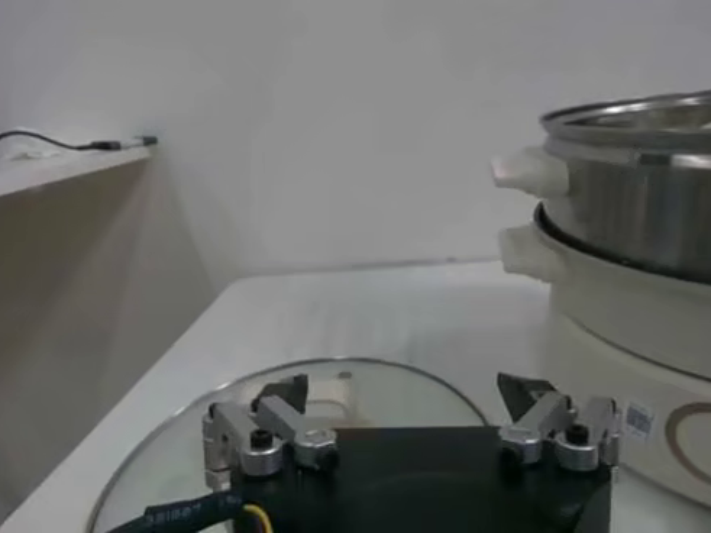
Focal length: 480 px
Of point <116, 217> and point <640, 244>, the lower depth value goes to point <640, 244>.
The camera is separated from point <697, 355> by 24.0 centimetres.
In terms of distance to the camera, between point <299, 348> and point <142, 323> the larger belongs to point <142, 323>.
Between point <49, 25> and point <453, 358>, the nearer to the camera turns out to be point <453, 358>.
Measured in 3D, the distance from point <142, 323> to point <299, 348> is 39.6 centimetres.
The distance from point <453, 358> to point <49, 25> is 68.8 centimetres.
